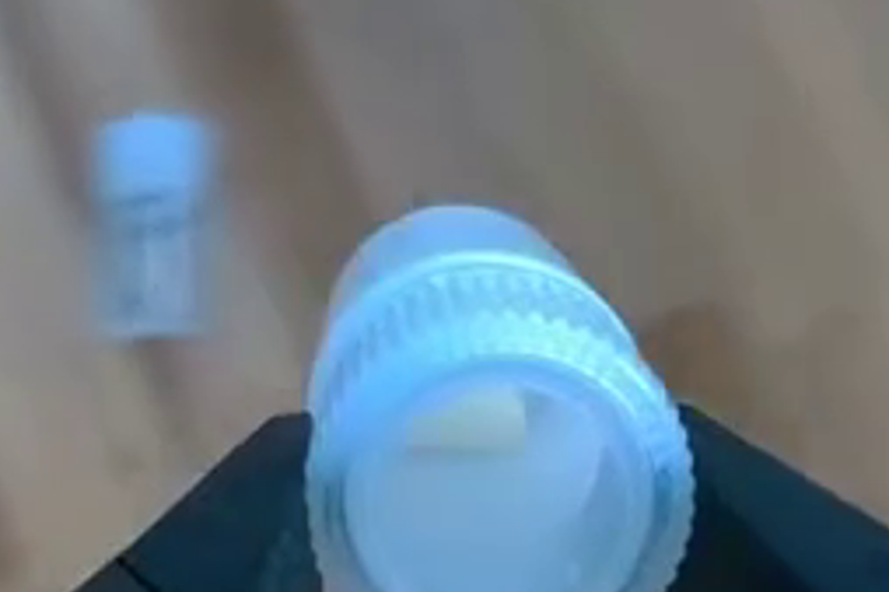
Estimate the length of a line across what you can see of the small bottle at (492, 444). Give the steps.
Real span ~ 3.0 cm
Endpoints: (313, 444), (687, 444)
Apparent span = 687 - 313 = 374 px
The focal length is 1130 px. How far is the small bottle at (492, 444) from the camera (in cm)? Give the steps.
Distance from the camera = focal length * real span / apparent span = 1130 * 3.0 / 374 = 9.1 cm
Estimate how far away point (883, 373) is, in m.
0.334
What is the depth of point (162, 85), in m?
0.351
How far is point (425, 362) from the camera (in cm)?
8.8
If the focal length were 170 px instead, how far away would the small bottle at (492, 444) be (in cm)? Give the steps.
Distance from the camera = focal length * real span / apparent span = 170 * 3.0 / 374 = 1.4 cm
